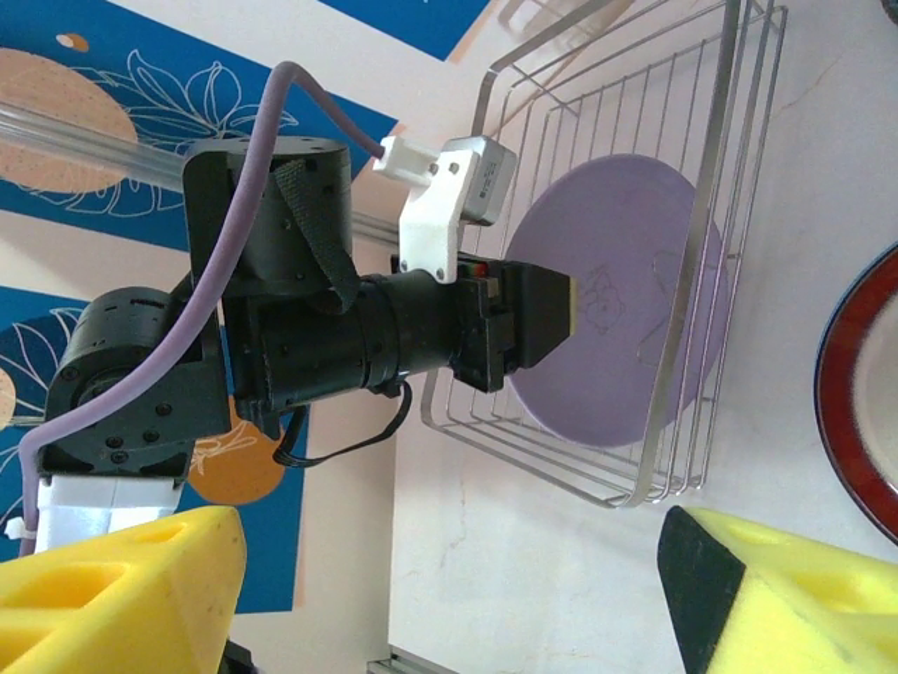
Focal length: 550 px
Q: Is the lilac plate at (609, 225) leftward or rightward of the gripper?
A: Right for the lilac plate at (609, 225).
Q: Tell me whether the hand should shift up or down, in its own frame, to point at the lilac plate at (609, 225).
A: It's down in the gripper's frame.
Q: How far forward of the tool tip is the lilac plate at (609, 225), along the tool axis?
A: 30cm from the fingertips.
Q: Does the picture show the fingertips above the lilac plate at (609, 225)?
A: No.
